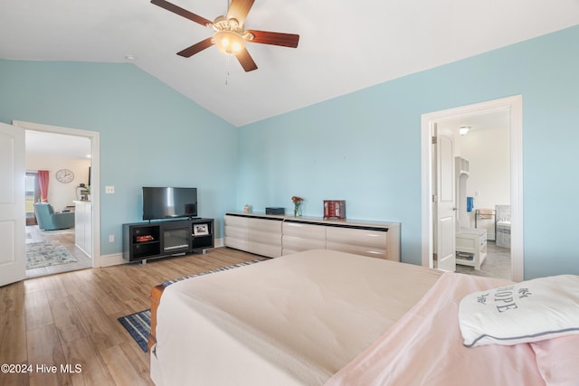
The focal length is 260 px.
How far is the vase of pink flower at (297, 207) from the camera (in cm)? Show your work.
Edges: (297, 196), (300, 216)
True span ≈ 35.7 cm
Span in pixels = sqrt((300 - 297)^2 + (216 - 196)^2) = 20 px
Depth = focal length * true span / span in pixels = 260 * 35.7 / 20 = 464.1 cm
